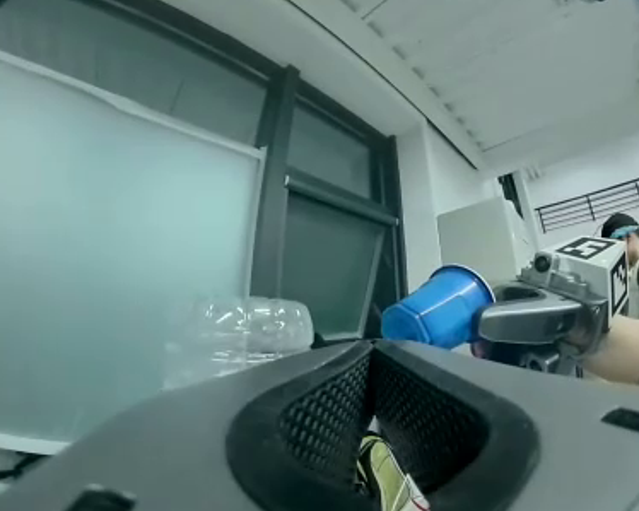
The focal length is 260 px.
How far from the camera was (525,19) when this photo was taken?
81.5 centimetres

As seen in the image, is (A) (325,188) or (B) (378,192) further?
(B) (378,192)

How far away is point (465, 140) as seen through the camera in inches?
73.63

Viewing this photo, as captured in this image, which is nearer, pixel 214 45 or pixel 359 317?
pixel 214 45

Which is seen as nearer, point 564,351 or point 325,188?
point 564,351

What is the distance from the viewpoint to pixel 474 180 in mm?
1987

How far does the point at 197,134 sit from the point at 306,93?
2.336ft

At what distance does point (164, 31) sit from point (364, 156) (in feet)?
4.474

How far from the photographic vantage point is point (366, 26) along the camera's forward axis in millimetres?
1119

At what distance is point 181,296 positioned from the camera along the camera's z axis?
2.919ft

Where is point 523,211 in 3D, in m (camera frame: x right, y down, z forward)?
(4.762, -0.948, 4.845)

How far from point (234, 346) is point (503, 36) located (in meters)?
1.964

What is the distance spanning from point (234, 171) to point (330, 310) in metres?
0.820

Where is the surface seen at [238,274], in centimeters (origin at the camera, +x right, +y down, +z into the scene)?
(-31.9, 7.6, 102.1)

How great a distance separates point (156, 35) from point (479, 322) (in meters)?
1.533

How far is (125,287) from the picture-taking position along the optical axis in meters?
0.777

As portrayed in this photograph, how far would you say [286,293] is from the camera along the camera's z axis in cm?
119.7

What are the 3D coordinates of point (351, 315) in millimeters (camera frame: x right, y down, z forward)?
(173, 341, 1448)

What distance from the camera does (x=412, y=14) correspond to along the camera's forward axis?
1004 millimetres

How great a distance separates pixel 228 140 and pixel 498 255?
1.366 meters

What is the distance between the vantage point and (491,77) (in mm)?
1291
